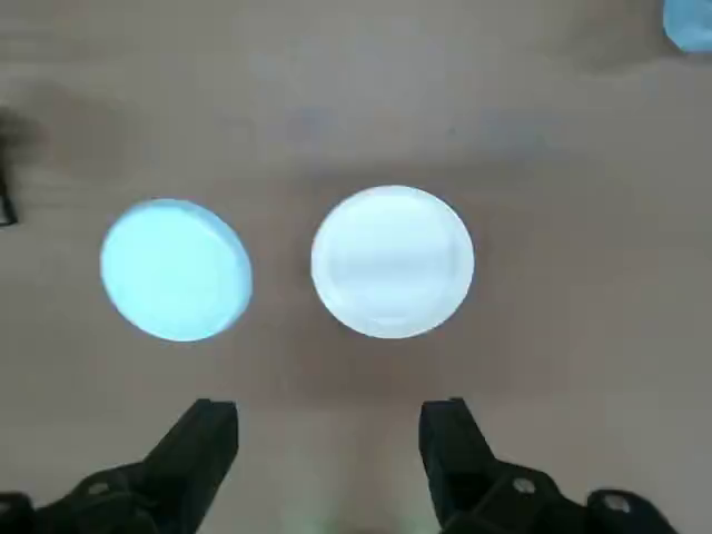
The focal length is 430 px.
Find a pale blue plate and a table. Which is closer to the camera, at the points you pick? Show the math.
Pale blue plate: pixel (177, 269), depth ≈ 49.3 cm
Table: pixel (334, 466), depth ≈ 62.1 cm
Comparison: 49.3 < 62.1
Answer: pale blue plate
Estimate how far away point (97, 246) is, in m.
0.517
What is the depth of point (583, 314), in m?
0.526
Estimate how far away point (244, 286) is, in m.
0.511
